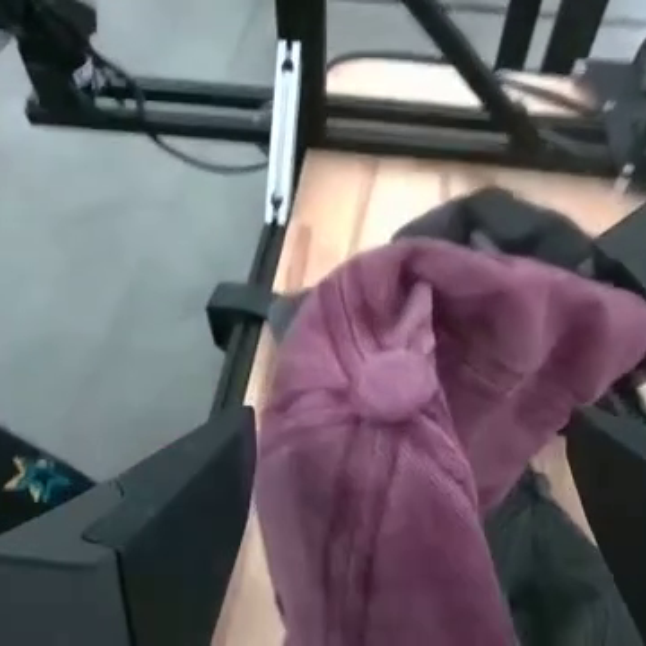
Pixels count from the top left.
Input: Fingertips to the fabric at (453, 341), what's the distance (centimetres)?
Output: 4.2
